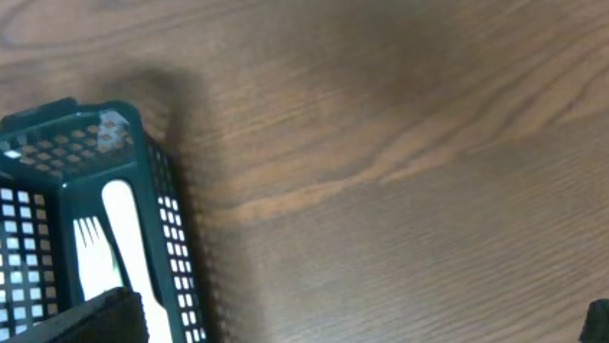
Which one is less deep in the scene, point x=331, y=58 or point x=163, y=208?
point x=163, y=208

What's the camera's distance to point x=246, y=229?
38.6 cm

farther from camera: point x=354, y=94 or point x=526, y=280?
point x=354, y=94

